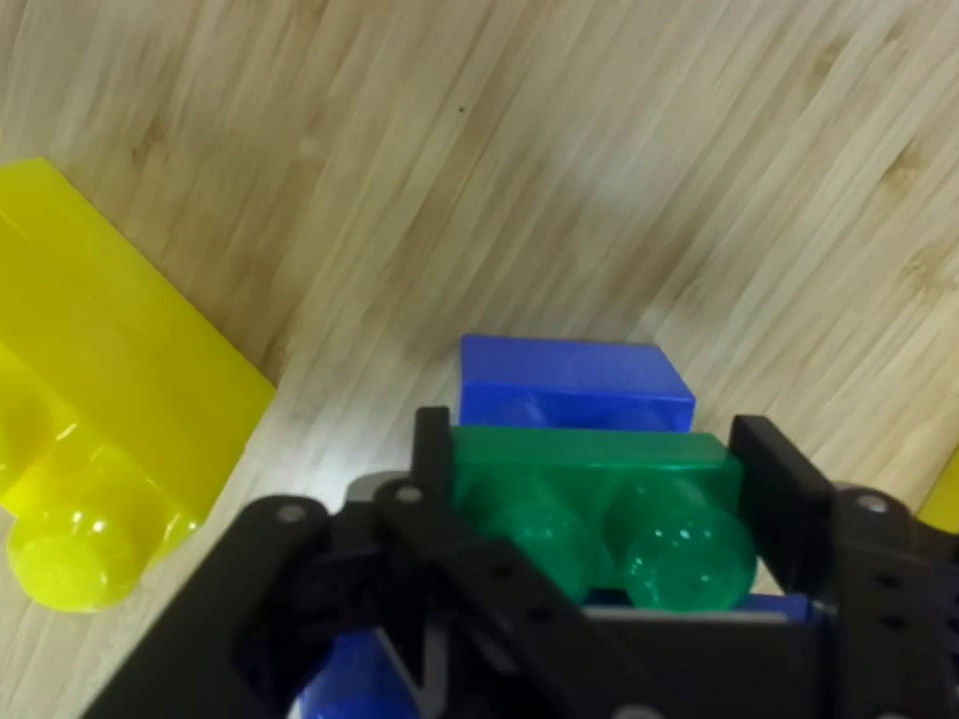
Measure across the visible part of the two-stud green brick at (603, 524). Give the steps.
Real size ≈ 3.3 cm
Opposite edges: (601, 588), (606, 432)
Size in the image = sqrt((606 - 601)^2 + (588 - 432)^2) = 156 px
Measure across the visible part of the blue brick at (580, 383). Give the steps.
Real size ≈ 6.2 cm
Opposite edges: (461, 379), (688, 388)
Size in the image = sqrt((688 - 461)^2 + (388 - 379)^2) = 227 px
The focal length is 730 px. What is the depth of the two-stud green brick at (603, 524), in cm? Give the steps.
Depth = focal length * real size / size in the image = 730 * 3.3 / 156 = 15.4 cm
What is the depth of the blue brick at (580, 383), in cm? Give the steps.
Depth = focal length * real size / size in the image = 730 * 6.2 / 227 = 19.9 cm
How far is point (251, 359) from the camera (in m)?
0.228
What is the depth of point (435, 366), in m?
0.231
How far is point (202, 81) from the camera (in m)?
0.196
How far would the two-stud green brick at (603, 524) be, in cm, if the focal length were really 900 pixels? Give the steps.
Depth = focal length * real size / size in the image = 900 * 3.3 / 156 = 19.0 cm
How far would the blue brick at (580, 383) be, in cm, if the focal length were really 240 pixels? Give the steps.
Depth = focal length * real size / size in the image = 240 * 6.2 / 227 = 6.6 cm
